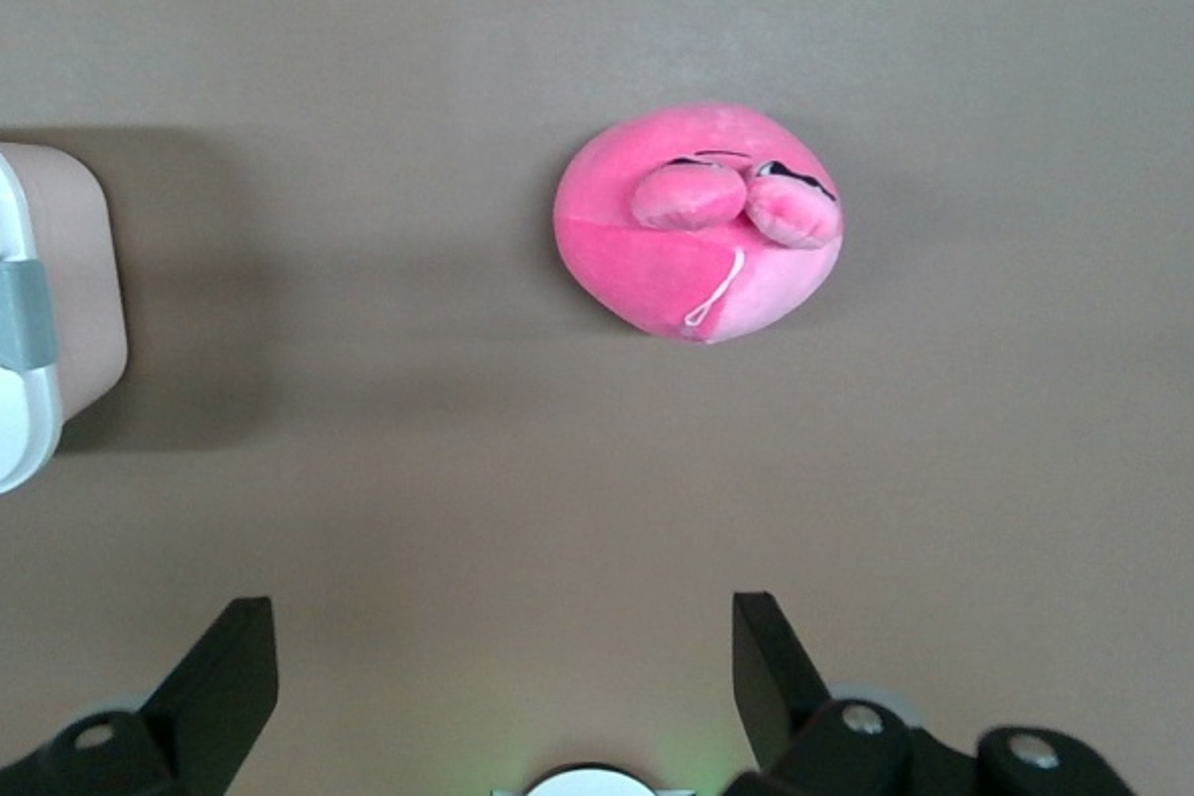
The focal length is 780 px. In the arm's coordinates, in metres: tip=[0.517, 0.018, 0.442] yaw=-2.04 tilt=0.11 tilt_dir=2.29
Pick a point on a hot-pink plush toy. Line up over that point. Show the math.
Hot-pink plush toy: at (696, 212)
Going straight down, the gripper lands at: (560, 276)
Offset right in the picture ≈ 0.074 m
Offset up in the picture ≈ 0.063 m
Picture right, in the arm's axes = (cos(yaw), sin(yaw)) = (cos(-2.04), sin(-2.04)) = (-0.452, -0.892)
Picture up, in the arm's axes = (-sin(yaw), cos(yaw)) = (0.892, -0.452)
Move = offset right × picture right + offset up × picture up = 0.074 × (-0.452, -0.892) + 0.063 × (0.892, -0.452) = (0.023, -0.094) m
New position = tip + move = (0.517, 0.018) + (0.023, -0.094) = (0.540, -0.076) m
Length of the move = √(0.023² + (-0.094)²) = 0.097 m
Already lined up (within 0.02 m)? 0.097 ≥ 0.02, so no
